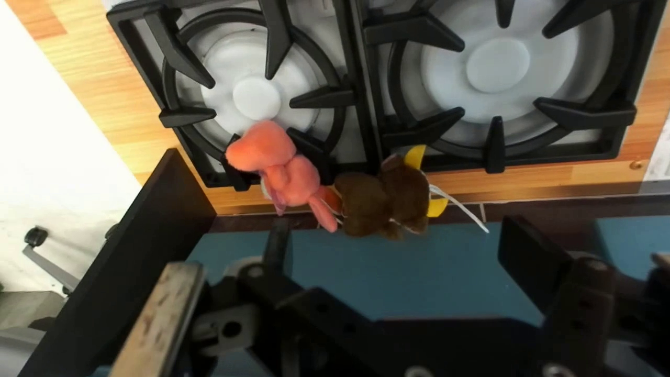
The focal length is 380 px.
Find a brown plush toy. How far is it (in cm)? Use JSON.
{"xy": [366, 201], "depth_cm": 24.6}
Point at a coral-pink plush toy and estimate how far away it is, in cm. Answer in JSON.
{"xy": [301, 180], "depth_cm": 23.8}
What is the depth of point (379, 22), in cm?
19.3
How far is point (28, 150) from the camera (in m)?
1.190
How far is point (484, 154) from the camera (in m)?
0.235
